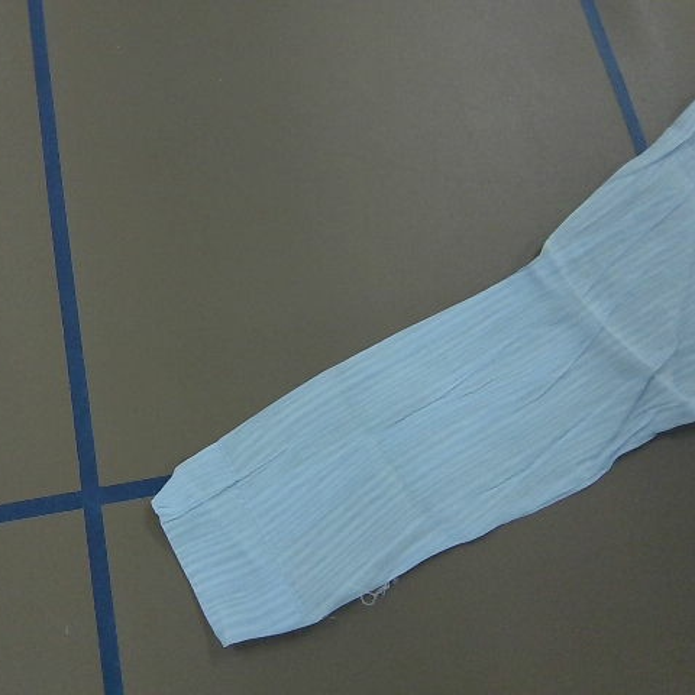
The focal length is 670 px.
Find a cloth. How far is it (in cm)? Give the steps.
Position in the image: (493, 409)
Endpoints: (437, 316), (565, 496)
Size in pixels = √((565 − 437)² + (496 − 316)²) = 221 px
True size ≈ 13.2 cm
Distance = focal length × true size ÷ size in pixels = 670 × 13.2 ÷ 221 = 40.0 cm
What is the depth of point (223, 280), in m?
0.423
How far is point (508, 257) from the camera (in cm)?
44.1
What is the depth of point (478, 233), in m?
0.444
